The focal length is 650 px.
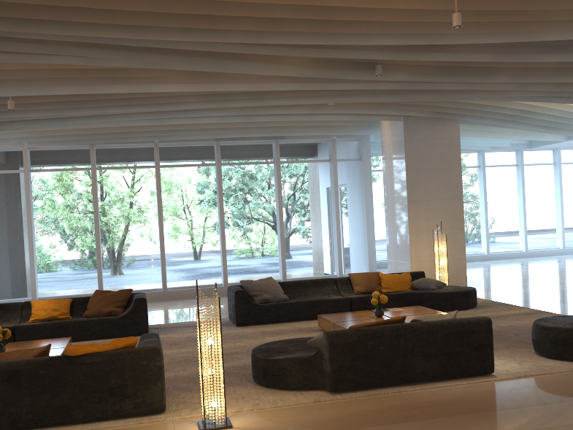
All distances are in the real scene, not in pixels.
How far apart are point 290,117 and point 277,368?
7.01 meters

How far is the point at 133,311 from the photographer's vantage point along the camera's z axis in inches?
379

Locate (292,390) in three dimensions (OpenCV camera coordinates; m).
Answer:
(0.06, 1.66, 6.07)

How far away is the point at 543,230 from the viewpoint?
2126cm

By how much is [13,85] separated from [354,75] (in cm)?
453

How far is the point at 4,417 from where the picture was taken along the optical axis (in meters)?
5.22

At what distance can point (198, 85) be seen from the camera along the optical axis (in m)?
9.13

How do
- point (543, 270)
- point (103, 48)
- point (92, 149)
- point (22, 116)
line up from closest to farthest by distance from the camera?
point (103, 48), point (22, 116), point (92, 149), point (543, 270)

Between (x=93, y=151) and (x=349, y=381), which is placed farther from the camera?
(x=93, y=151)

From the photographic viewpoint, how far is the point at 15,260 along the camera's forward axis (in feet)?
45.8

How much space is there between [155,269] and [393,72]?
782 centimetres

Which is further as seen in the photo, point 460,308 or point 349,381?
point 460,308

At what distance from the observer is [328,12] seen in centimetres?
672

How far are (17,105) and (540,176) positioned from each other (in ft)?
54.9

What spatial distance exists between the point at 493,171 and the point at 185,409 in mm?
17284

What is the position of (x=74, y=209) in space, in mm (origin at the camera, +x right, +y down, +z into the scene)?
(-4671, -126, 14245)

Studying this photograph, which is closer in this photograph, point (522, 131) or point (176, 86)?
point (176, 86)

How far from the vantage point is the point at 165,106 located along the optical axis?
10363 mm

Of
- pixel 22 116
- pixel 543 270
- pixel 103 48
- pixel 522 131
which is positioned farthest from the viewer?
pixel 522 131

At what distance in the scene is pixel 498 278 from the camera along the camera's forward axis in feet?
49.4

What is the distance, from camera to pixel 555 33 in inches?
292

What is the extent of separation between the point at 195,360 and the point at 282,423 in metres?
2.76

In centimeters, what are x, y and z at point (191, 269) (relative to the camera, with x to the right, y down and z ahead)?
(-217, 126, 1480)
